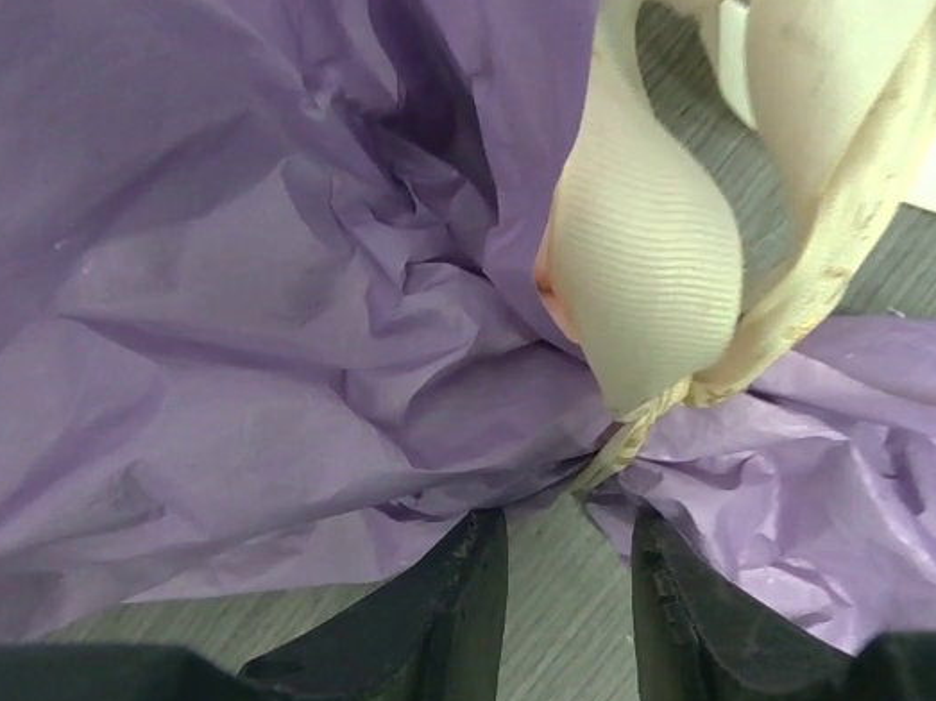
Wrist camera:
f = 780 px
How far apart sideways are the gripper tips and the wrapping paper located at (x=201, y=362), and in what direction? Use centimeters. Count right as positive.
-5.5
i need the depth for the wrapping paper located at (x=201, y=362)
Use centimeters.
11.9
